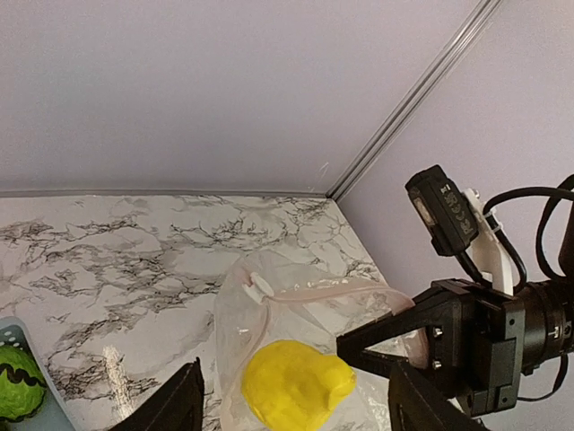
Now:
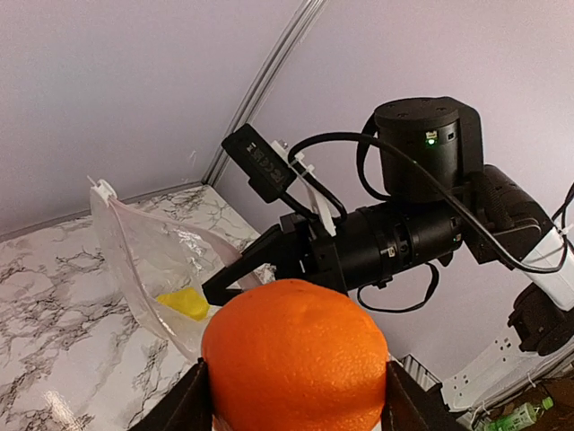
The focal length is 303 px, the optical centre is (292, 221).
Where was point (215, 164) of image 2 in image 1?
[344, 181]
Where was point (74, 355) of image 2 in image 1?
[162, 319]
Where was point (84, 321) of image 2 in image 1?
[182, 292]
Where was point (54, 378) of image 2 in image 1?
[134, 334]
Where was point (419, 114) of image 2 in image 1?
moved
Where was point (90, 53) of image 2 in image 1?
[251, 41]
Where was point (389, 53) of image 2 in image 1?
[531, 103]
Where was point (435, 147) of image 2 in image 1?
moved
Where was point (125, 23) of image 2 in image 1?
[288, 21]
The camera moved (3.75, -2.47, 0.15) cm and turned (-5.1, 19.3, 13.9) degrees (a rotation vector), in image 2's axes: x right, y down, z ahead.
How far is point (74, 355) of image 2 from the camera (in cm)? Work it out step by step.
Match in image 1: (162, 319)
Lens distortion: too large to triangulate
Depth ≈ 31.3 cm
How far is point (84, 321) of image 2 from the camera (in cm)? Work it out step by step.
Match in image 1: (182, 292)
Lens distortion: too large to triangulate
Depth ≈ 35.7 cm
